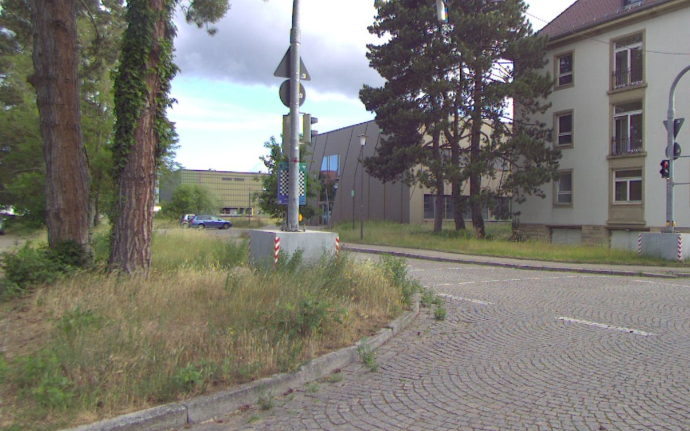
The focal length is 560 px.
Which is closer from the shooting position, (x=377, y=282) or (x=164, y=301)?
(x=164, y=301)

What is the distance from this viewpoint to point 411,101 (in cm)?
3392

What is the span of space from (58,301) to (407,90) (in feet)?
94.7

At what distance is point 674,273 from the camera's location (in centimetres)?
1528

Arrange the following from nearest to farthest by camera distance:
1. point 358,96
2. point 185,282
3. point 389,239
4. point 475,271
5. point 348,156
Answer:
point 185,282 → point 475,271 → point 389,239 → point 358,96 → point 348,156

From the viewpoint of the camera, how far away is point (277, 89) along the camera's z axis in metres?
11.8

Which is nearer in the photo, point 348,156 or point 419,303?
point 419,303

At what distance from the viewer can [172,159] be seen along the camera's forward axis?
39.2m

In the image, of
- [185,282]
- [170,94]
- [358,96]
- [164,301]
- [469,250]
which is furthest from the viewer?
[358,96]

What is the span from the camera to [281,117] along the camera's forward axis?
11937mm

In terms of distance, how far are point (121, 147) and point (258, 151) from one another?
31551 millimetres

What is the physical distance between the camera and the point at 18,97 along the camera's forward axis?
1569 inches

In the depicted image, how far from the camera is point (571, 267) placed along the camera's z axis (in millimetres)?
16756

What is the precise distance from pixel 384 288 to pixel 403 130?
31883mm

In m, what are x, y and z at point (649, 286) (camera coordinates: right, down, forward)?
(6.38, 1.42, 11.70)

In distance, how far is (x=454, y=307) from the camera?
356 inches

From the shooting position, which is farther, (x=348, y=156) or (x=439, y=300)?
(x=348, y=156)

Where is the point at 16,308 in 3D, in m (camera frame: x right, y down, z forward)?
(-4.22, 1.15, 7.37)

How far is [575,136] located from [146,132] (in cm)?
2920

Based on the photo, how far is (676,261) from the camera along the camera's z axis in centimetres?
1802

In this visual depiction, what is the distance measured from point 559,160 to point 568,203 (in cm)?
268

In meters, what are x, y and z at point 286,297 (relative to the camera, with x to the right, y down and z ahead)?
(-0.69, 0.94, 6.75)

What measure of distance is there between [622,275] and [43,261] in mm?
12656
